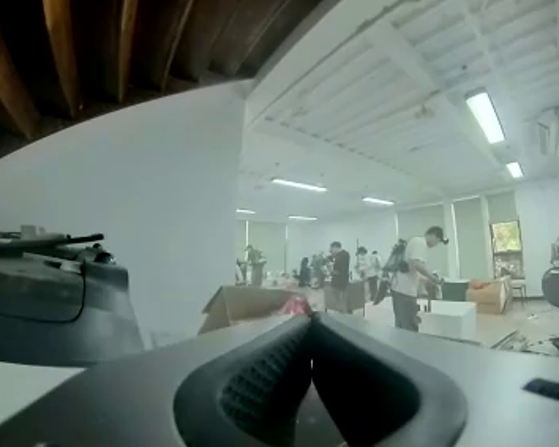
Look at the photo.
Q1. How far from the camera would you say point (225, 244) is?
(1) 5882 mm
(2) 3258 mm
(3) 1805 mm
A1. 3

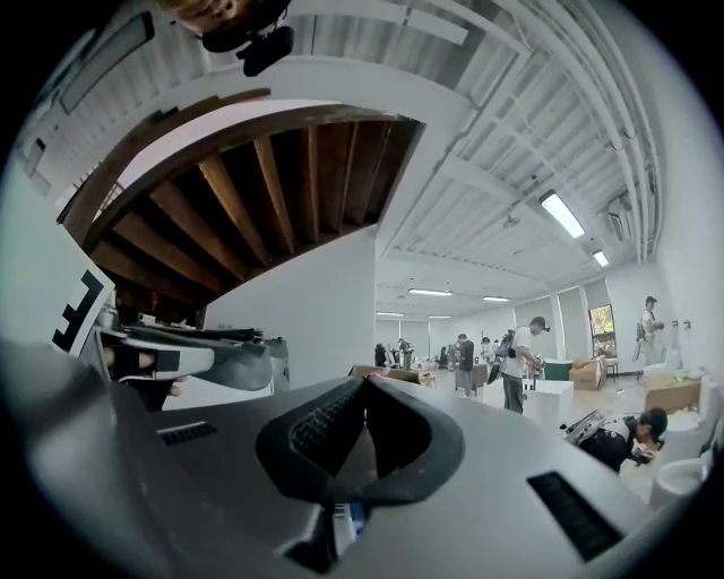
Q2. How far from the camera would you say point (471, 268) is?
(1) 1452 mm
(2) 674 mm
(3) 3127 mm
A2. 3

